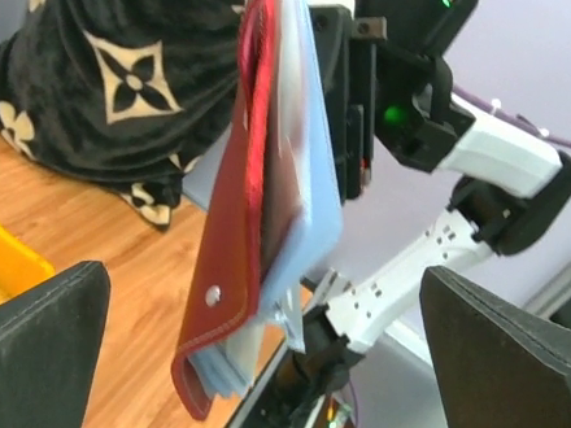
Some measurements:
the spot at (143, 223) z distance from camera:
86.5 cm
measured depth of the spot at (225, 295):
17.2 cm
direct distance the spot at (143, 223)–the spot at (43, 384):
77.7 cm
the spot at (473, 209) distance to camera:
61.5 cm
depth at the spot at (345, 341):
64.9 cm
lens-to-spot at (57, 252) distance:
73.9 cm
